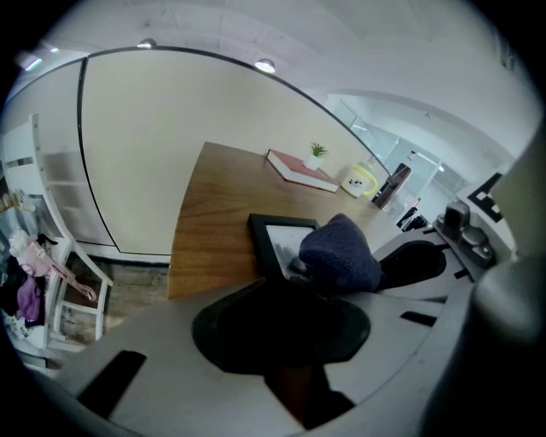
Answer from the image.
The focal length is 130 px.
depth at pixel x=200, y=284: 8.7 cm
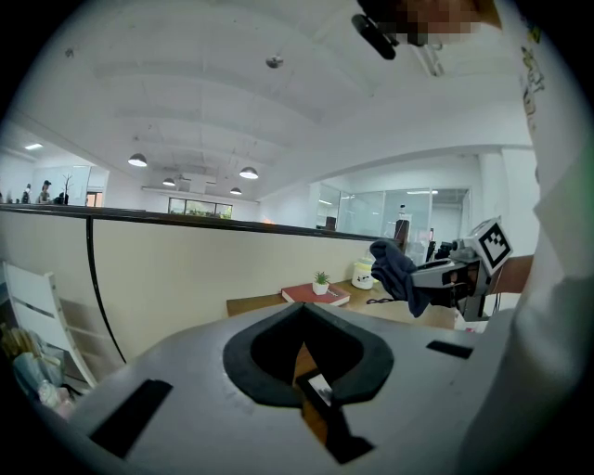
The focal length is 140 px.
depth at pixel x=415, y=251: 293.2 cm
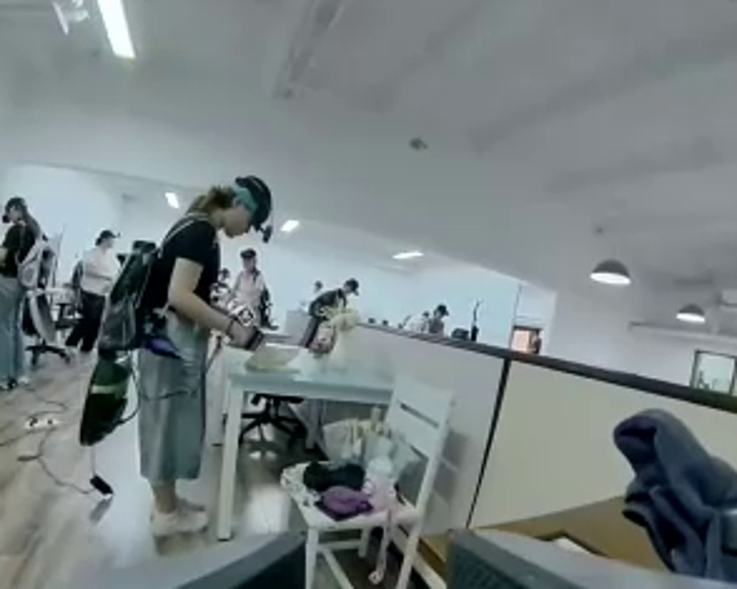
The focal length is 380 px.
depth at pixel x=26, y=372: 304.2 cm
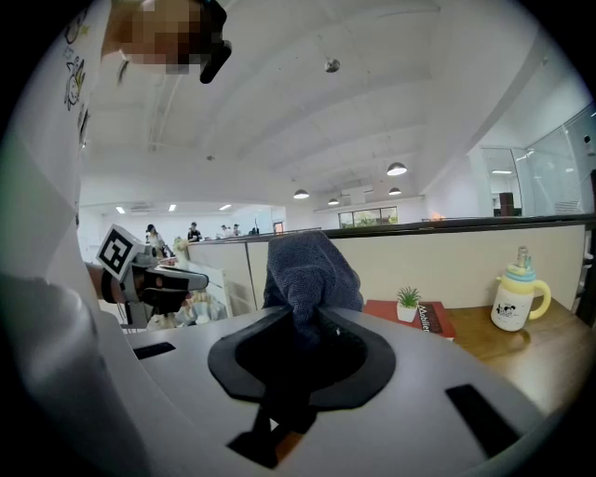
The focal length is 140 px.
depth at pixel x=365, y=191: 562.8 cm
